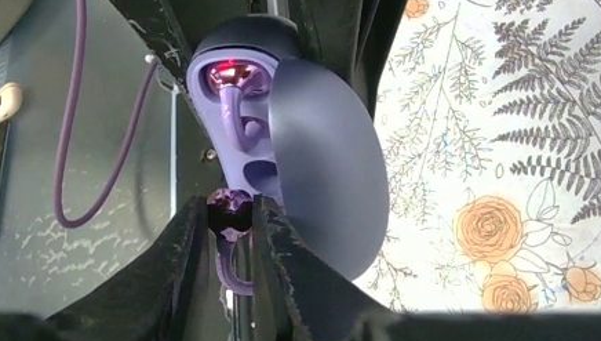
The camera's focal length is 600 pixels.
Q: At what distance from the camera does point x=410, y=20 appear?
A: 445 millimetres.
Q: Give me the direct distance from point x=410, y=20 to point x=237, y=64.
A: 337 millimetres.
Q: For this image, is point x=42, y=206 less than 300 millimetres away from the camera?
A: Nope.
Q: How far away from the viewer does point x=237, y=64 sit?
A: 134 millimetres.
Q: Work out how far point x=184, y=249 is from point x=159, y=29.
A: 65 millimetres.
Q: How do point x=159, y=29 and point x=532, y=21 compare, which is closer to the camera?
A: Point x=159, y=29.
Q: distance from camera to point x=184, y=249?
A: 102 millimetres.
